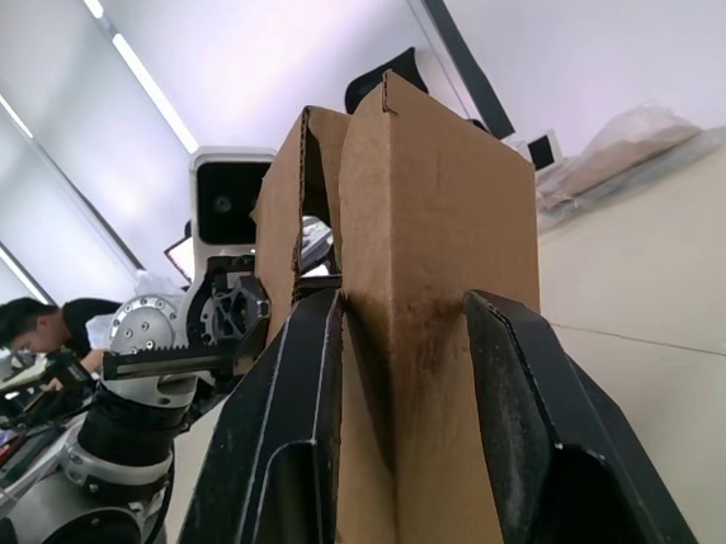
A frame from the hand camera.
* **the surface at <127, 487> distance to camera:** 31 cm.
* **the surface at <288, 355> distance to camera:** 7 cm.
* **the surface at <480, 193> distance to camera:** 12 cm.
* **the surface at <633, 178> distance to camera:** 61 cm.
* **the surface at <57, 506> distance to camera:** 29 cm.
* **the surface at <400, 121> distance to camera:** 10 cm.
